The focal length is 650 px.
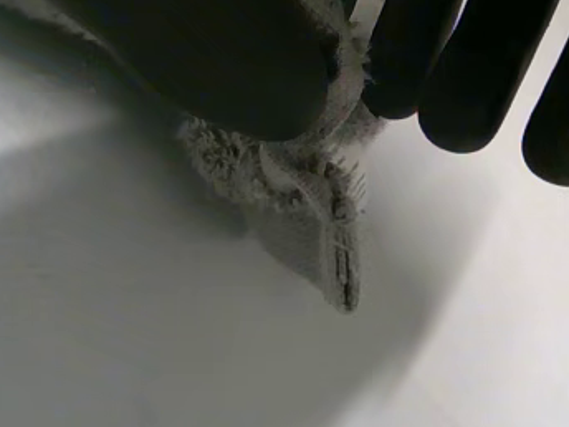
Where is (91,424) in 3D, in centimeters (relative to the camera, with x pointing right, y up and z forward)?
(-3.2, -3.6, 11.8)

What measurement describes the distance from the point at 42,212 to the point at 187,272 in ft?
0.104

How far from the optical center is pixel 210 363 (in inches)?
5.36

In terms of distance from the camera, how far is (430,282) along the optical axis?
188 millimetres

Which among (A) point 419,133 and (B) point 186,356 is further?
(A) point 419,133

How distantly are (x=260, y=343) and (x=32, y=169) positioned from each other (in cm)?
6.0

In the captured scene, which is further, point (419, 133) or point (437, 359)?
point (419, 133)

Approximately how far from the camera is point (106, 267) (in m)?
0.138

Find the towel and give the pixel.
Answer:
(298,172)

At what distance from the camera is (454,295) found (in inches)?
7.44

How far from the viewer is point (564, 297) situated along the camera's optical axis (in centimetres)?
21.9

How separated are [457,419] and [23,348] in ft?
0.327

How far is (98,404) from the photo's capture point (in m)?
0.121

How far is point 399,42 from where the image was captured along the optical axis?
0.142m

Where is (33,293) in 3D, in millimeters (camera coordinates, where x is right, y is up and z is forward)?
(-45, -14, 127)

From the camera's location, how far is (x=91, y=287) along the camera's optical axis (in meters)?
0.133

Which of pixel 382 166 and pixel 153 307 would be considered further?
pixel 382 166

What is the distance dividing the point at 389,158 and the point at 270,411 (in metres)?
0.107
